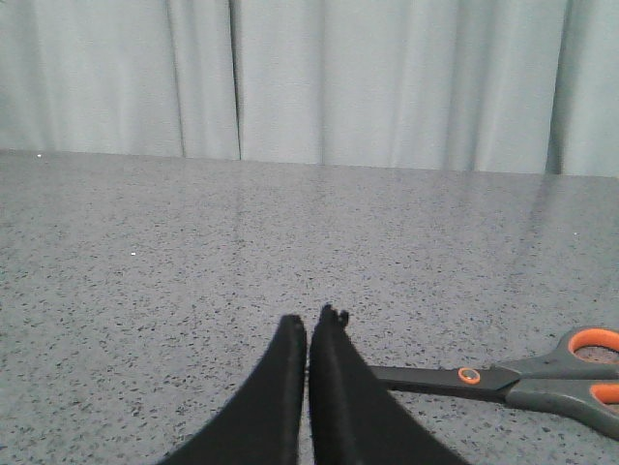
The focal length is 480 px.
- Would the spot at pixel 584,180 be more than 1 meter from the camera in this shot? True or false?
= false
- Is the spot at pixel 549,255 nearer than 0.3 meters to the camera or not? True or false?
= false
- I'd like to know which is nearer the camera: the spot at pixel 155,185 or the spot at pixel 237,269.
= spot at pixel 237,269
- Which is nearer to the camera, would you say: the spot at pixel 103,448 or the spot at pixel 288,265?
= spot at pixel 103,448
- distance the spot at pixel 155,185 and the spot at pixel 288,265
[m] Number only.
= 0.220
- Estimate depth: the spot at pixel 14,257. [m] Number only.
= 0.343
